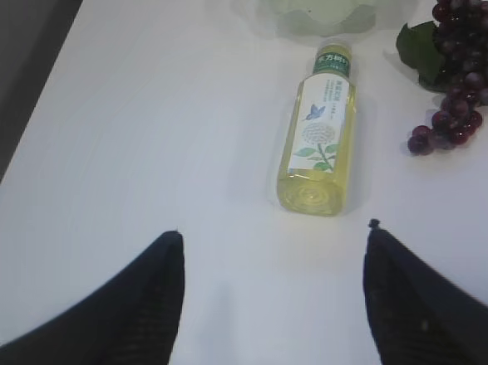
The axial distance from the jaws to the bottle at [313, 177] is 207 mm.
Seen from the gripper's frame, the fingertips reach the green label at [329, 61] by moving 62 mm right, 7 mm up and 341 mm forward.
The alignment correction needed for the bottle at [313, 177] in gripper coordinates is 35 mm right and 68 mm down.
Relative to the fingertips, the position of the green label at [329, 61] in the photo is higher.
